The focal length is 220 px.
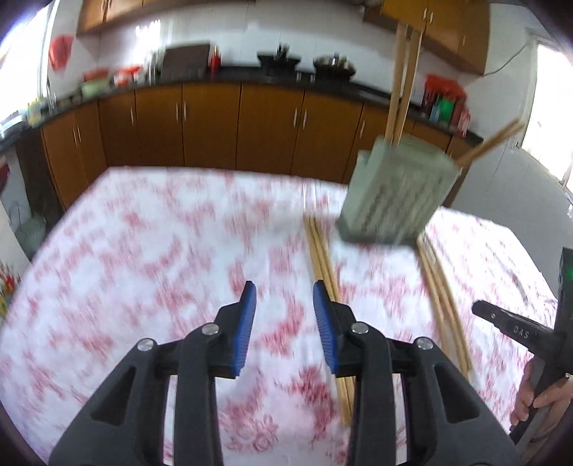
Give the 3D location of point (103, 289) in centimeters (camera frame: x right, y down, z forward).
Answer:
(-18.7, 5.7, 16.4)

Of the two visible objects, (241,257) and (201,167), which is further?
(201,167)

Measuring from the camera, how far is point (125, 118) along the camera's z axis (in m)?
1.051

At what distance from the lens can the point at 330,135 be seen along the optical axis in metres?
1.253

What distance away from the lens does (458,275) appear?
26.1 centimetres

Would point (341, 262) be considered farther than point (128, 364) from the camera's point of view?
Yes

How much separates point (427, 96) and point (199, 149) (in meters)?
1.926

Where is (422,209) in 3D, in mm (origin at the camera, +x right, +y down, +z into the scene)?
(175, -31, 243)

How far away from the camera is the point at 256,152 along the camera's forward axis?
4.336 feet

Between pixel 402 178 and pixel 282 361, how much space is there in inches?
8.38

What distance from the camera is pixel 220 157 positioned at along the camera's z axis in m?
1.330

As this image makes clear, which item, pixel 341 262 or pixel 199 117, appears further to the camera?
pixel 199 117

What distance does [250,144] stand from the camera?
50.42 inches

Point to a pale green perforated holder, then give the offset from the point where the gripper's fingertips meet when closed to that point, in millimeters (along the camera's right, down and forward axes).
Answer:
[398,194], offset (128, -80, 93)

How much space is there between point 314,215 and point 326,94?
3.660 feet

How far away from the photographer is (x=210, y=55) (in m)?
1.223

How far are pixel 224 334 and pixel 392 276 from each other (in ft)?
0.747

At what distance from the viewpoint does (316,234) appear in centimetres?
27.6

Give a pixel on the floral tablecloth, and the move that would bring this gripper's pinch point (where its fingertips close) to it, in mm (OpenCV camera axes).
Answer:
[143,251], offset (-160, -15, 82)
